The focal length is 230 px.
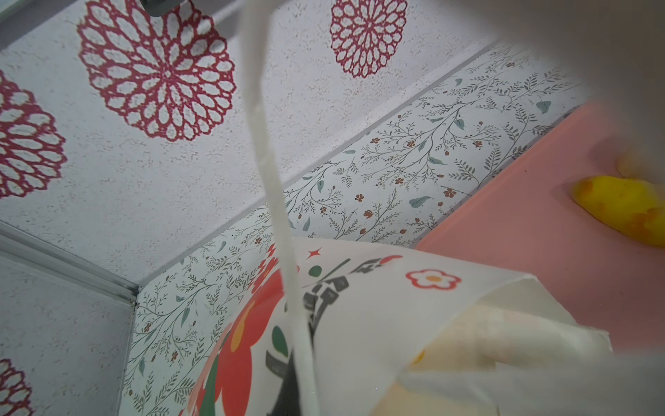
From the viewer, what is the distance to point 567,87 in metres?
0.387

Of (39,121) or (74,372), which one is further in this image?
(74,372)

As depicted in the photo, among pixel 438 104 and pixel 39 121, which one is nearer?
pixel 39 121

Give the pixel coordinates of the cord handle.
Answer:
(274, 195)

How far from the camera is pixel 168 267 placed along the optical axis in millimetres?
548

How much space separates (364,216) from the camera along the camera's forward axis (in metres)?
0.398

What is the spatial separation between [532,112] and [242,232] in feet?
1.847

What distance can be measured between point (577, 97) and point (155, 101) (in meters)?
0.679

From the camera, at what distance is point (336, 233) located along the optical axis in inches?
15.85

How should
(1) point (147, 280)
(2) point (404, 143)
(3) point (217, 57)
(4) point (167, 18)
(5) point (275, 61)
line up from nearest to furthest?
(4) point (167, 18), (3) point (217, 57), (5) point (275, 61), (2) point (404, 143), (1) point (147, 280)

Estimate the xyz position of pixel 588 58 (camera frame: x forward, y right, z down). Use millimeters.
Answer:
(404, 478, -239)

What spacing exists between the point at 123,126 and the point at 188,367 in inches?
14.98

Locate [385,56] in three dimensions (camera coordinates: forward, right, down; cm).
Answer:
(49.6, 15.5, -29.9)

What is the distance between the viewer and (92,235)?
465 millimetres

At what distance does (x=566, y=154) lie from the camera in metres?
0.319

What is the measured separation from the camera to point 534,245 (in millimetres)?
269

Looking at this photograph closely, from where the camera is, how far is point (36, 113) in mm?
337

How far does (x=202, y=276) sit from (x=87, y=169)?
261mm
